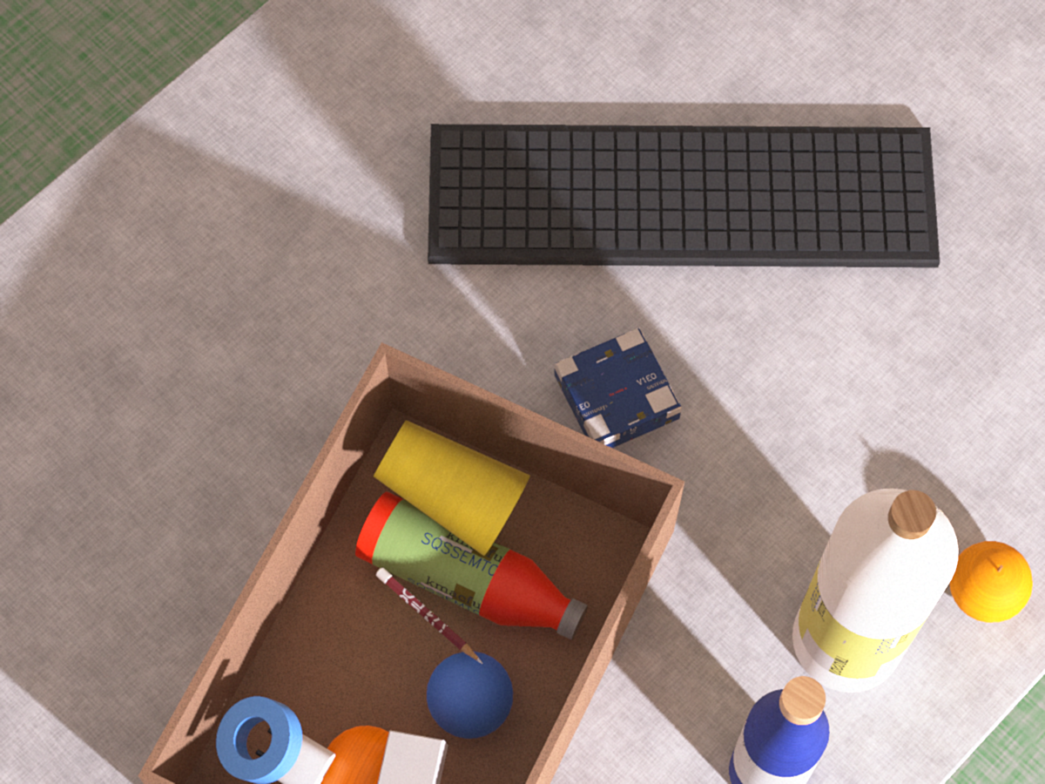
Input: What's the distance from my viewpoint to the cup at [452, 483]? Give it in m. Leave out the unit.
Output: 1.68
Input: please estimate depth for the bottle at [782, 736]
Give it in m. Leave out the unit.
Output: 1.56
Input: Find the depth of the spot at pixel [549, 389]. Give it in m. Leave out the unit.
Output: 1.84
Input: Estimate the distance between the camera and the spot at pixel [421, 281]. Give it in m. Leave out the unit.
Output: 1.88
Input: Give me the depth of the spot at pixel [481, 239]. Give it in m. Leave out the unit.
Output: 1.88
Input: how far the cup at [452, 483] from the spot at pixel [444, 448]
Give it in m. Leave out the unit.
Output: 0.03
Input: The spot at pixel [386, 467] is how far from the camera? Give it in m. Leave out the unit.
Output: 1.69
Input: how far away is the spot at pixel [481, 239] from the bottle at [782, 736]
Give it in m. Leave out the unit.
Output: 0.54
